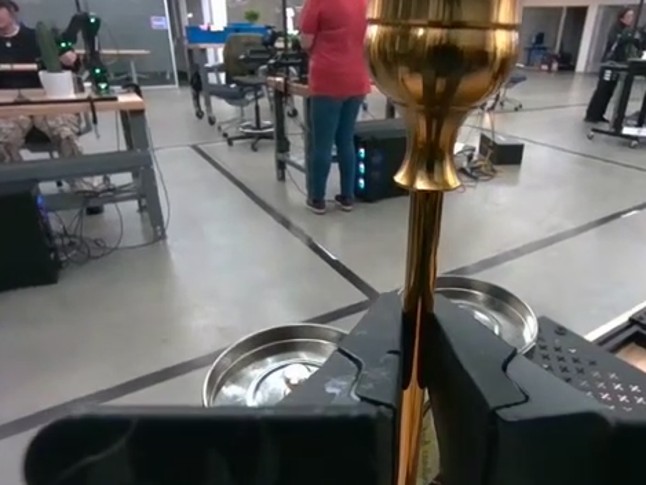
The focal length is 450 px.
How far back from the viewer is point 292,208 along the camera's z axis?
11.086 feet

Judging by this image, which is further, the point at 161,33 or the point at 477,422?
the point at 161,33

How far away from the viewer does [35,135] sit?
3301 mm

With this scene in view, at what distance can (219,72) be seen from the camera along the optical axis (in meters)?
5.151

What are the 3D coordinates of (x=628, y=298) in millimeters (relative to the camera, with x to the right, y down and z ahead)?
(1563, 286, 2110)

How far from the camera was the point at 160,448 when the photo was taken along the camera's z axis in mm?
37

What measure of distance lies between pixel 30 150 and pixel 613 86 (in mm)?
5706

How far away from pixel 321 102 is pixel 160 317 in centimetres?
163.9

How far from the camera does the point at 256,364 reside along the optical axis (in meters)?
0.196

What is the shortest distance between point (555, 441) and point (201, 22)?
6.504 metres

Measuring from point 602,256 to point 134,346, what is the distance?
2565 mm

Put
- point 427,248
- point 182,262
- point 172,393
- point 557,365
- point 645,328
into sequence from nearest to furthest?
point 427,248 → point 557,365 → point 645,328 → point 172,393 → point 182,262

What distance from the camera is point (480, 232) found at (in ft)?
9.425

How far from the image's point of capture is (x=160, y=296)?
2.358m

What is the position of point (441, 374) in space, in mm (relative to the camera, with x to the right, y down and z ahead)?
(22, 24, 79)

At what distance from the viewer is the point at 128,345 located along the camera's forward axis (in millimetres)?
2007

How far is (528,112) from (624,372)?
20.418 feet

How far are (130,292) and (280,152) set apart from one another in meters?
1.869

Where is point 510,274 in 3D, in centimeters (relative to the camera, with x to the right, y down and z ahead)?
(104.2, 18.0, 237.7)

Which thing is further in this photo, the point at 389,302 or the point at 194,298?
the point at 194,298

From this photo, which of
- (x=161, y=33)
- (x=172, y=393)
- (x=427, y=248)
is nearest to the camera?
(x=427, y=248)

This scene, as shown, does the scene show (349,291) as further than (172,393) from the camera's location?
Yes

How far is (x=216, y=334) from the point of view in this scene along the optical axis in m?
2.058
